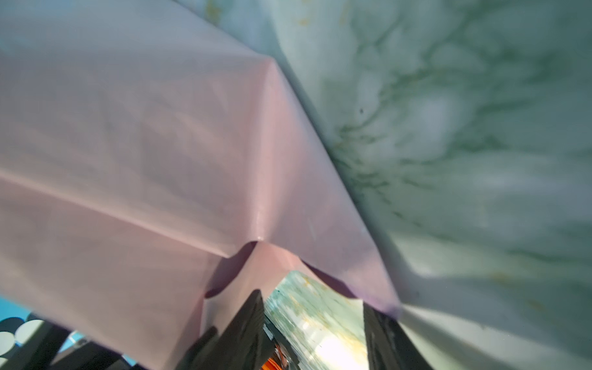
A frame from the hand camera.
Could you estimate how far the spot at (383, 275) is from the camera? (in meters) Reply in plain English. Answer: The distance between the lens and the spot at (383, 275) is 0.073 meters.
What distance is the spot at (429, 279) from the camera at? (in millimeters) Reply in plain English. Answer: Relative to the camera, the spot at (429, 279) sits at a depth of 64 millimeters.
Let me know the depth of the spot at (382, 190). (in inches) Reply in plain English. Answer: The distance from the camera to the spot at (382, 190) is 2.4 inches.
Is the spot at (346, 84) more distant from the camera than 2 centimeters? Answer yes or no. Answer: Yes
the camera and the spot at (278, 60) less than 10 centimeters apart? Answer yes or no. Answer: Yes
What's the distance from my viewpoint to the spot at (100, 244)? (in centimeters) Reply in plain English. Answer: In camera coordinates, the spot at (100, 244) has a depth of 7.0 centimeters.
